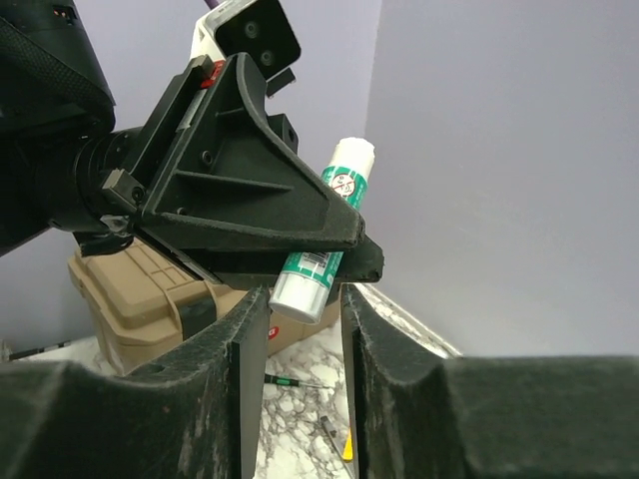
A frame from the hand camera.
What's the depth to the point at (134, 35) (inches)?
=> Roughly 23.5 inches
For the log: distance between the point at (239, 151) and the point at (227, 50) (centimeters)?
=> Roughly 8.5 centimeters
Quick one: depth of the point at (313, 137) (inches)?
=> Roughly 33.5 inches
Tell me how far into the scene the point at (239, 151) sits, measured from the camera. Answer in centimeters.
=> Roughly 16.9 centimeters
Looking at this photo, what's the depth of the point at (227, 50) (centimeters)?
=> Roughly 21.7 centimeters
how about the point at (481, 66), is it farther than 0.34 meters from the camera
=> Yep
